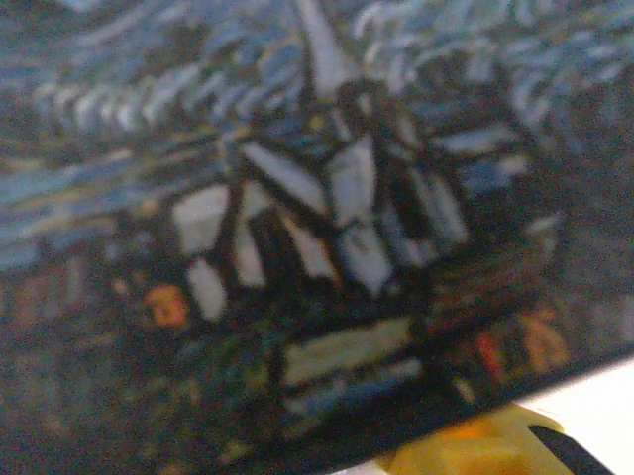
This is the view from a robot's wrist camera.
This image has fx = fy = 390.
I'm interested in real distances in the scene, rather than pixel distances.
Tell me how far it is between pixel 603,427 and pixel 606,391. Spell it out.

One centimetre.

Please report the distance between the lens and pixel 589,397. Spell it out.

Eleven centimetres.

Depth comparison between pixel 603,427 and pixel 534,433: which is farther?

Pixel 603,427.

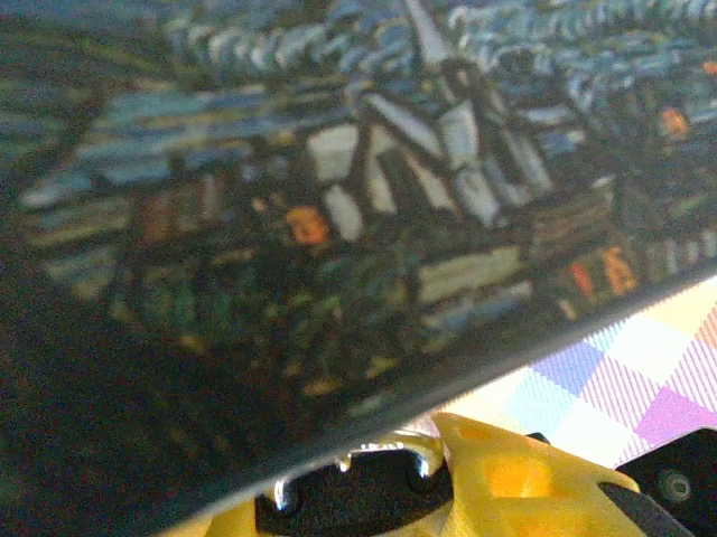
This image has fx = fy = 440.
Tell me how far it is between pixel 624,502 and pixel 658,480. Spell it out.

Ten centimetres.

Please report the distance between the lens and pixel 601,404. Spell it out.

Seventy centimetres.

Depth comparison between pixel 681,444 and pixel 606,338: which is farther?

Pixel 606,338.

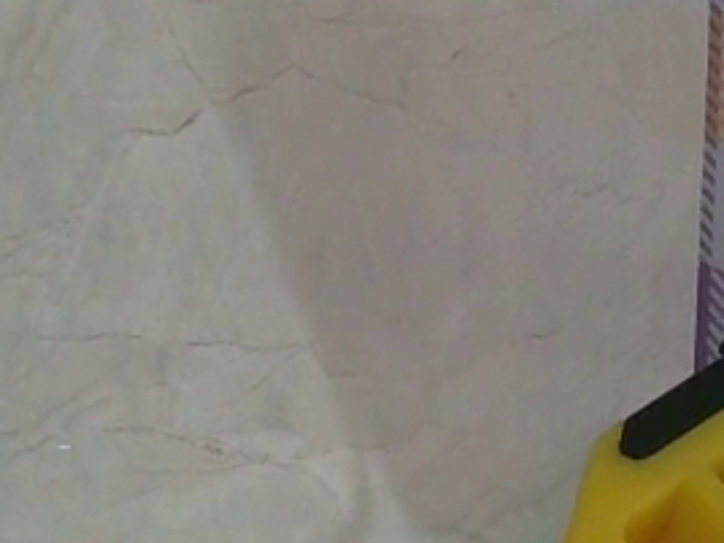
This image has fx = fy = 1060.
Tell me how far it is between pixel 31,511 and pixel 517,384. Spell it out.

Twenty-six centimetres.

Please report the distance between the lens and pixel 220,452. Spell it out.

Thirty centimetres.

Depth comparison between pixel 622,104 and pixel 33,158: which is farther?

Pixel 622,104.

